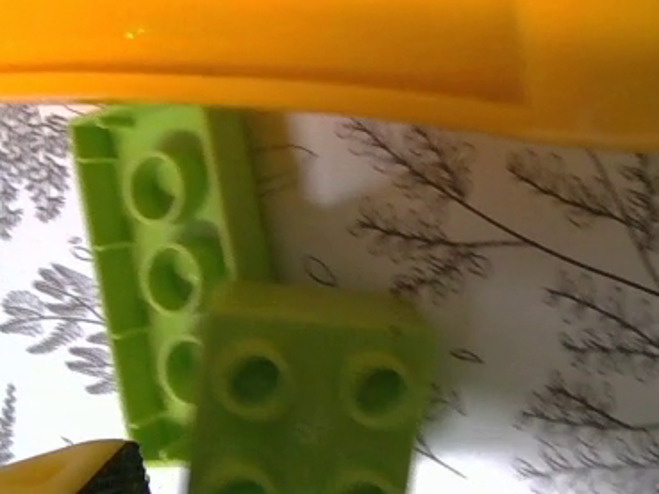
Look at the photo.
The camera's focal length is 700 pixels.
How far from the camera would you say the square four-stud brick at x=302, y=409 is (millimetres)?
Approx. 95mm

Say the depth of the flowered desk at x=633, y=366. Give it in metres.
Approx. 0.098m

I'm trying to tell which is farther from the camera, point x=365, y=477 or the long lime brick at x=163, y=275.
The long lime brick at x=163, y=275

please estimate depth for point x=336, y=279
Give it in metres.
Approx. 0.121m

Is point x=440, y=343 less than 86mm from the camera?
No

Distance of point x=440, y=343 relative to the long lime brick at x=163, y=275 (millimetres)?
Approx. 50mm

